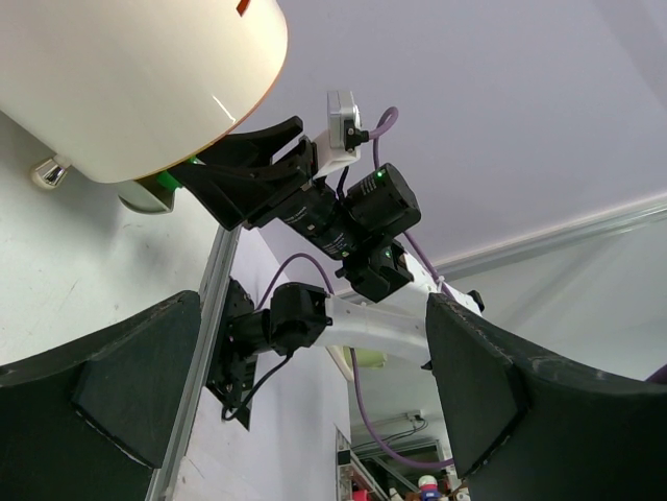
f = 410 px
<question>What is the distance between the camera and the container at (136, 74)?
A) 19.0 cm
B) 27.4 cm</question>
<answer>B) 27.4 cm</answer>
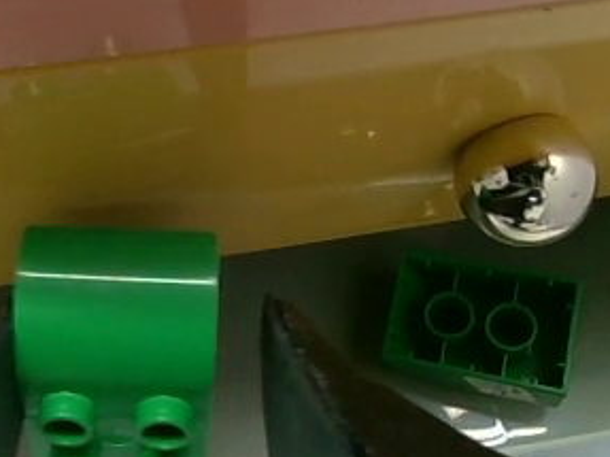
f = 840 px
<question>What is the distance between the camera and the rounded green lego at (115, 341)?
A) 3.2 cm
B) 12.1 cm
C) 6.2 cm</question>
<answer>B) 12.1 cm</answer>
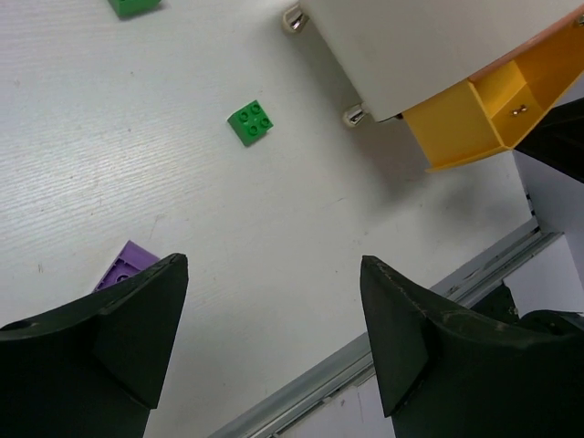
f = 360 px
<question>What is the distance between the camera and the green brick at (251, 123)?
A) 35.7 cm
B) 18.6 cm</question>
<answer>A) 35.7 cm</answer>
